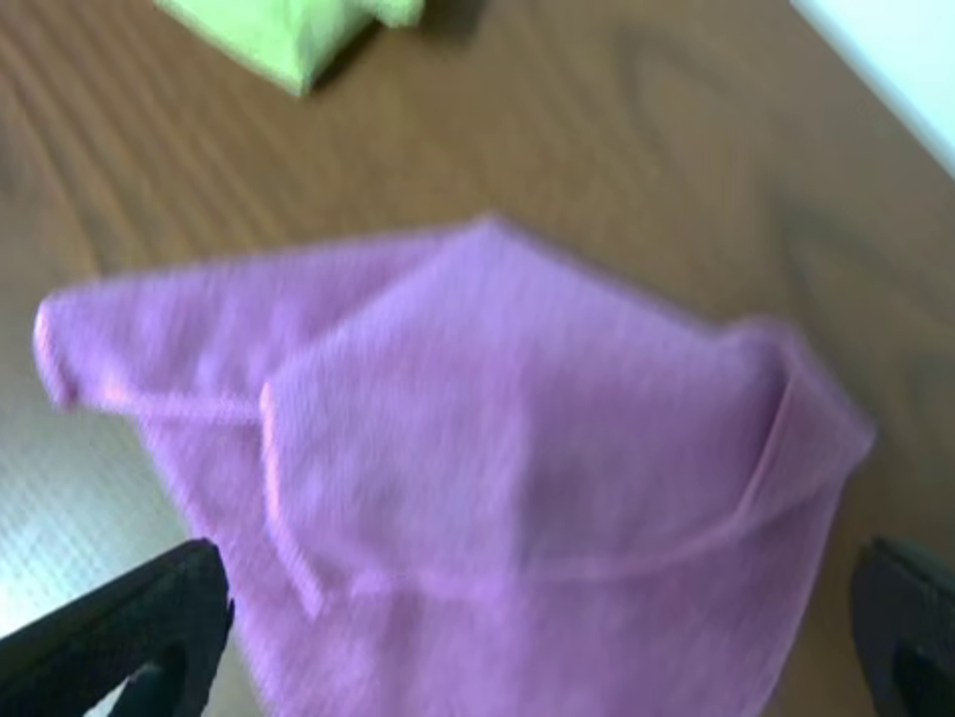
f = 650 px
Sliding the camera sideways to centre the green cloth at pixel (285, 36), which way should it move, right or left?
Left.
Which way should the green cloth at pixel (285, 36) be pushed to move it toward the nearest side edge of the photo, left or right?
Left.
